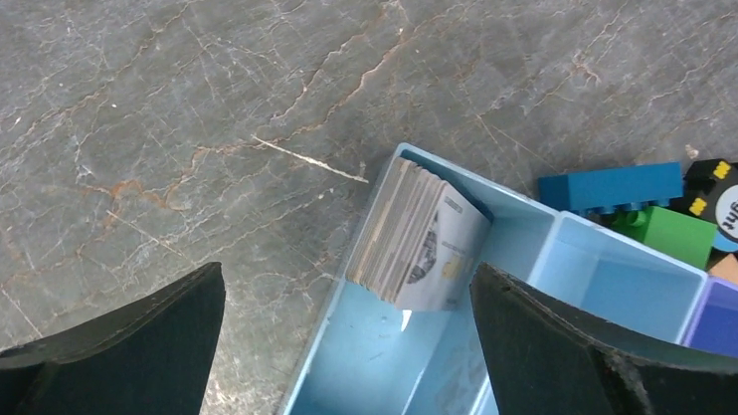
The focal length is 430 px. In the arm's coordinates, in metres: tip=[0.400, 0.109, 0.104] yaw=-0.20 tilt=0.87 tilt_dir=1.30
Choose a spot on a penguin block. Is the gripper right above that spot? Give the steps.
Penguin block: pixel (730, 188)
Where the gripper would land: (343, 263)
Offset right in the image: about 0.226 m
Offset up in the image: about 0.035 m
Image right, in the arm's axes = (cos(yaw), sin(yaw)) = (cos(-0.20), sin(-0.20)) = (0.980, -0.199)
Image up, in the arm's axes = (-sin(yaw), cos(yaw)) = (0.199, 0.980)
Move = offset right * image right + offset up * image up = 0.226 * (0.980, -0.199) + 0.035 * (0.199, 0.980) = (0.228, -0.011) m
New position = tip + move = (0.400, 0.109) + (0.228, -0.011) = (0.628, 0.098) m
Length of the move = sqrt(0.228^2 + (-0.011)^2) = 0.228 m
Lined up (within 0.02 m)? 0.228 >= 0.02, so no
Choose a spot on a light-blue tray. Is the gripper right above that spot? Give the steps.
Light-blue tray: pixel (390, 400)
Where the gripper would land: (343, 263)
Offset right in the image: about 0.031 m
Offset up in the image: about -0.088 m
Image right, in the arm's axes = (cos(yaw), sin(yaw)) = (cos(-0.20), sin(-0.20)) = (0.980, -0.199)
Image up, in the arm's axes = (-sin(yaw), cos(yaw)) = (0.199, 0.980)
Move = offset right * image right + offset up * image up = 0.031 * (0.980, -0.199) + (-0.088) * (0.199, 0.980) = (0.013, -0.092) m
New position = tip + move = (0.400, 0.109) + (0.013, -0.092) = (0.413, 0.017) m
Length of the move = sqrt(0.013^2 + (-0.092)^2) = 0.093 m
Lined up (within 0.02 m)? 0.093 >= 0.02, so no
